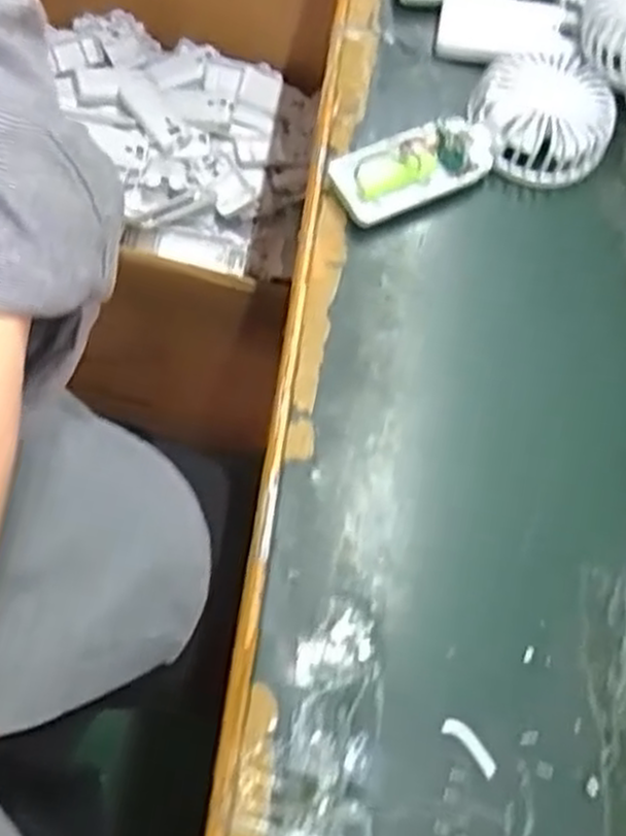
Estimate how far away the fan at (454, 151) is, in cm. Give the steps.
Endpoints: (326, 168), (616, 104)
Actual size ≈ 18.0 cm
Size in the image = sqrt((616 - 326)^2 + (168 - 104)^2) = 297 px
Focal length ≈ 800 px
Depth = focal length * actual size / size in the image = 800 * 18.0 / 297 = 48.5 cm
